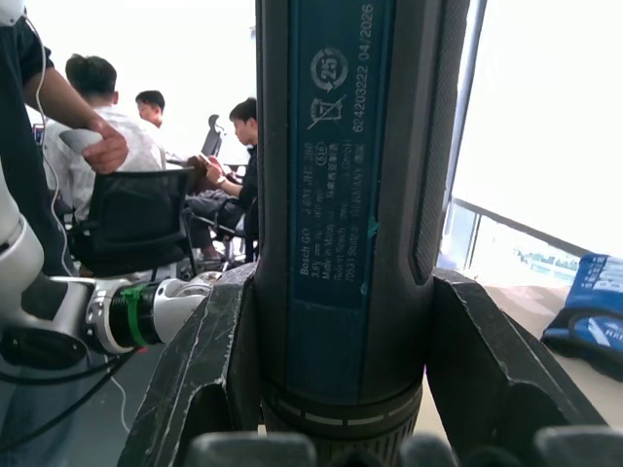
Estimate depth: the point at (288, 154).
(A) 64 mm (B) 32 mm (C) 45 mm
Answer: (A) 64 mm
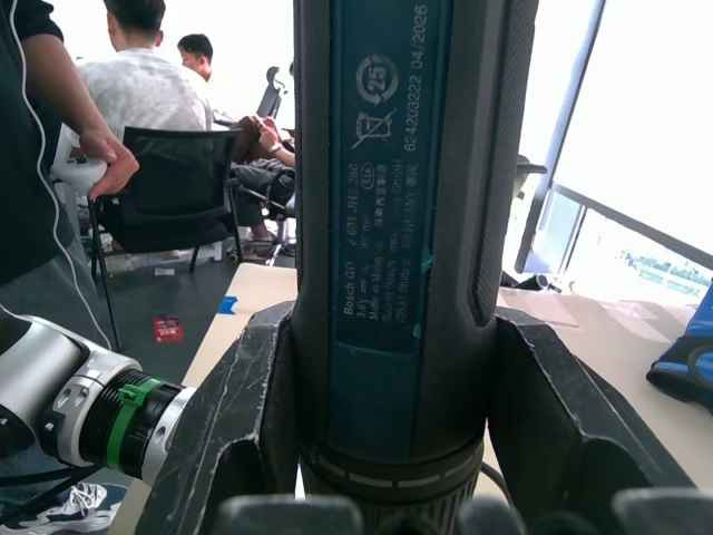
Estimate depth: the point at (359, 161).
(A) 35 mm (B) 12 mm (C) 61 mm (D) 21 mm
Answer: (C) 61 mm
